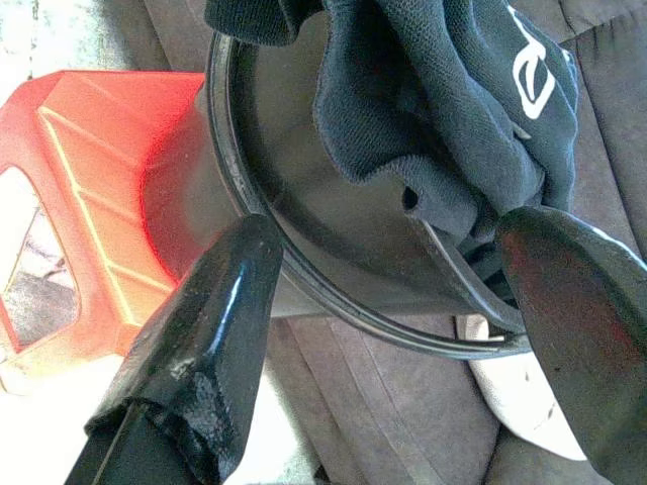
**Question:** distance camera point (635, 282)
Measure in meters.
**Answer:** Around 0.066 m

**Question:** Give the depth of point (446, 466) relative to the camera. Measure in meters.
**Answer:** Around 0.681 m

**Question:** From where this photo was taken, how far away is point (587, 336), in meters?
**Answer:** Around 0.071 m

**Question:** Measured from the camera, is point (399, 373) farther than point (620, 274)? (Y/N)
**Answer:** Y

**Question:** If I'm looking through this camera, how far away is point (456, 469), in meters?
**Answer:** Around 0.689 m

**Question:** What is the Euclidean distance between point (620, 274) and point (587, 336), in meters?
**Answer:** Around 0.012 m

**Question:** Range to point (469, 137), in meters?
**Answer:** Around 0.121 m

